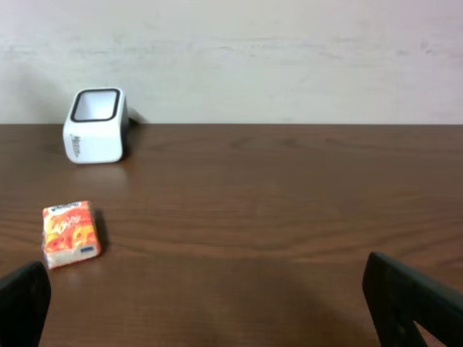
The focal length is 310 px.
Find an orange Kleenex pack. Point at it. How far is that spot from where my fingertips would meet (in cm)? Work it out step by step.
Where the fingertips would meet: pixel (199, 287), depth: about 9.5 cm
Orange Kleenex pack: pixel (70, 232), depth: about 31.6 cm
Ahead = object depth - fingertip depth = 31.6 - 9.5 = 22.1 cm
Right of the fingertips: about -13.0 cm
Down from the fingertips: about 2.6 cm
Distance = sqrt(ahead^2 + right^2 + down^2) = sqrt(22.1^2 + (-13.0)^2 + 2.6^2) = 25.8 cm
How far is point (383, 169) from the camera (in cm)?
45.0
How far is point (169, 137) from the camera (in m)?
0.570
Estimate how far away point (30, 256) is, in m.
0.328
